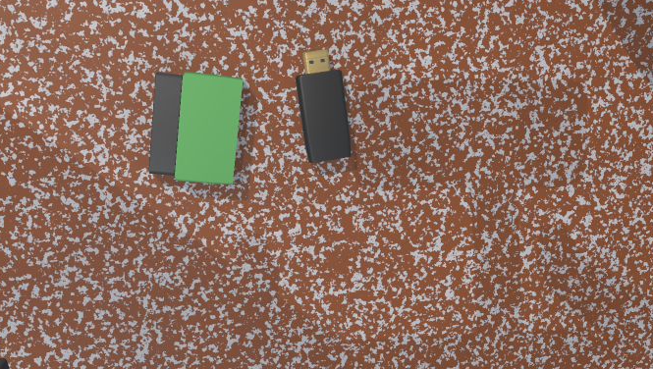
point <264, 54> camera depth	20 cm.
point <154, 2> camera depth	20 cm.
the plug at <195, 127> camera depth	20 cm.
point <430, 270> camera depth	23 cm.
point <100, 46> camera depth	20 cm.
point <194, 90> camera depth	20 cm.
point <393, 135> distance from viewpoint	22 cm.
